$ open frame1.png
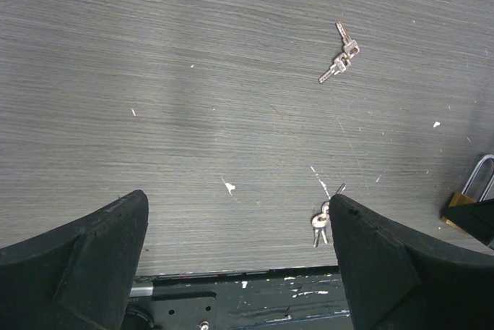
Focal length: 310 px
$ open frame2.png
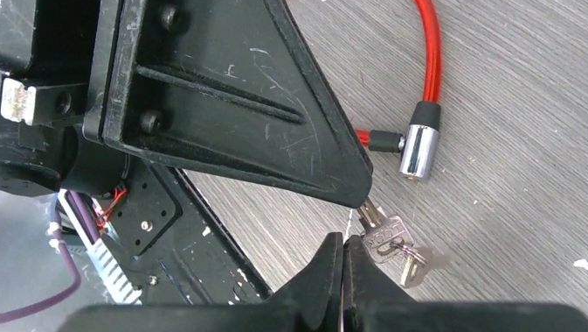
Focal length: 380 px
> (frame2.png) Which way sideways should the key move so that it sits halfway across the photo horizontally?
left
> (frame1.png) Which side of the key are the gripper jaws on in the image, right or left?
left
